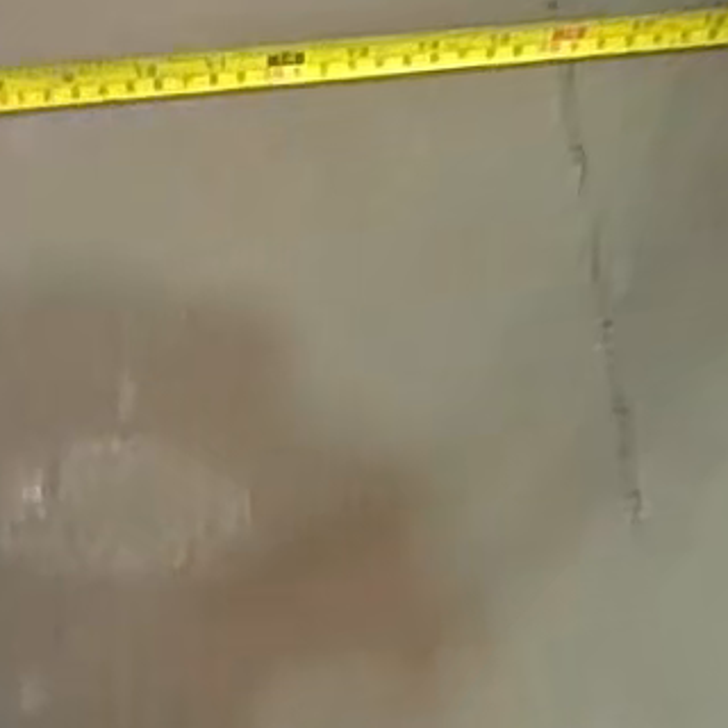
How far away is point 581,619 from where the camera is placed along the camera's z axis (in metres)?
0.512

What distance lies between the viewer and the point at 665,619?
0.511 meters

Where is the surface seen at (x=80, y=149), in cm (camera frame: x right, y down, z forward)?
(-10.3, -7.8, 48.1)

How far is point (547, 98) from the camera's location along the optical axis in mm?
505

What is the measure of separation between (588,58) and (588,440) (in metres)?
0.138

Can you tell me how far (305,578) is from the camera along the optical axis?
0.501 metres

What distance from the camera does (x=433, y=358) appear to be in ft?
1.647

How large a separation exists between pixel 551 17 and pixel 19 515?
266 millimetres

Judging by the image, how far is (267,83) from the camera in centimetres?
48.9

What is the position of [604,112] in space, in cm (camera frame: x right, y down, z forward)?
(8.6, -9.0, 50.5)

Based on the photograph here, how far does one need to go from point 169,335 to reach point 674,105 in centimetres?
20.2

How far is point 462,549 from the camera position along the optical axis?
1.661ft

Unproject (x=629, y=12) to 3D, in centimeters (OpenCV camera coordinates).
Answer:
(9.5, -12.7, 51.0)

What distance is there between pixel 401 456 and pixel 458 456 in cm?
2.1

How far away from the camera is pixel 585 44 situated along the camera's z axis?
0.500 metres

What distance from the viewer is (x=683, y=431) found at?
1.663 ft

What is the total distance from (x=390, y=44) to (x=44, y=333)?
16.4 centimetres
